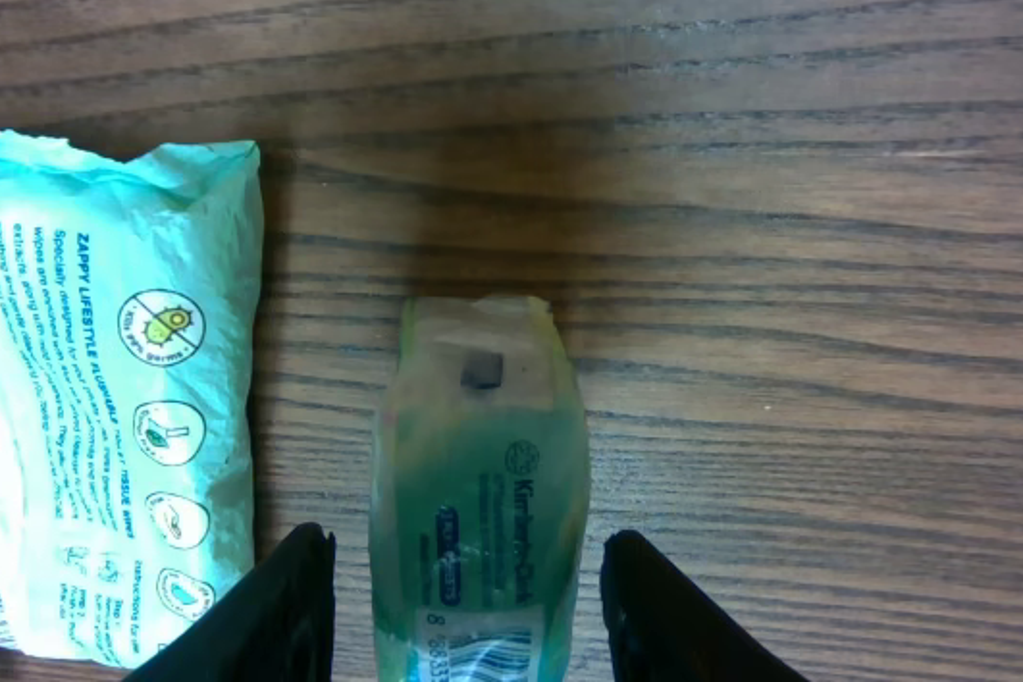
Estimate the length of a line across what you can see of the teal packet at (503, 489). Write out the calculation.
Actual size: about 2.6 cm
Edge pixels: (372, 489), (588, 489)
Apparent size = 588 - 372 = 216 px
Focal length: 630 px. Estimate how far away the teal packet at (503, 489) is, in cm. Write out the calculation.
Distance from the camera = focal length * actual size / apparent size = 630 * 2.6 / 216 = 7.6 cm
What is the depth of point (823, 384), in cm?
11.9
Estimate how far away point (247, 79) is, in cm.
11.0
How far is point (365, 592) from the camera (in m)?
0.147
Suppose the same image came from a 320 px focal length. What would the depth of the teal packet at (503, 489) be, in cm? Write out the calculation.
Distance from the camera = focal length * actual size / apparent size = 320 * 2.6 / 216 = 3.9 cm
